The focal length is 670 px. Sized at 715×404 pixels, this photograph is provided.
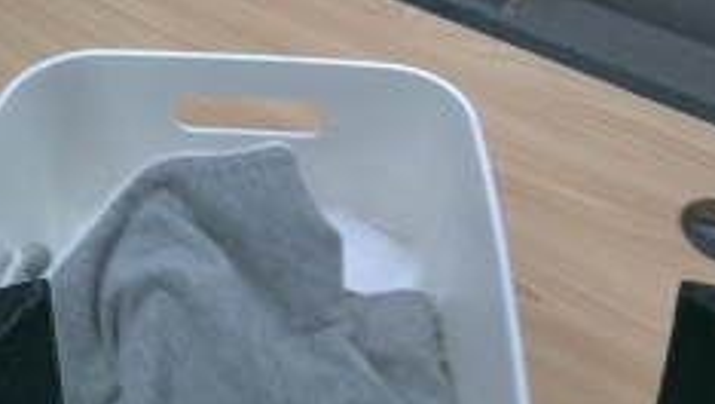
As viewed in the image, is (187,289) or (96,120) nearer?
(187,289)

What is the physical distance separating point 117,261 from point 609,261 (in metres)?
0.251

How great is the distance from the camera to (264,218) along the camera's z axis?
0.235 m

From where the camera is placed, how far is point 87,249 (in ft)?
0.751

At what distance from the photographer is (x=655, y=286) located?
1.137ft

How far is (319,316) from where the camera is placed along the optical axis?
237 mm

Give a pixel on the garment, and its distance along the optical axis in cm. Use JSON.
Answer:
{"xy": [236, 402], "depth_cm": 19.4}

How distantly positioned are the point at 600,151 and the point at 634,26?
133.3 centimetres

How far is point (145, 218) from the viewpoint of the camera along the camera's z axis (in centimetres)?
23.4

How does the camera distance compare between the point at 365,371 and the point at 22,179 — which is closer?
the point at 365,371

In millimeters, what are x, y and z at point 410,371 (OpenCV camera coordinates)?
(19, 63, 243)

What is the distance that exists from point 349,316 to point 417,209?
93mm

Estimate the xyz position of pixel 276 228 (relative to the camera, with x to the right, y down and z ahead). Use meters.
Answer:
(-0.029, 0.009, 0.236)

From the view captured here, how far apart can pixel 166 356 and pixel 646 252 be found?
0.870ft

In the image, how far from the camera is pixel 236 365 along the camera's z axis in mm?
198

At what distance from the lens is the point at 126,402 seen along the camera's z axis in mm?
204

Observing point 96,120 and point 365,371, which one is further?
point 96,120

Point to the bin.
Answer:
(493, 185)

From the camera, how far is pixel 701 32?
1592 millimetres
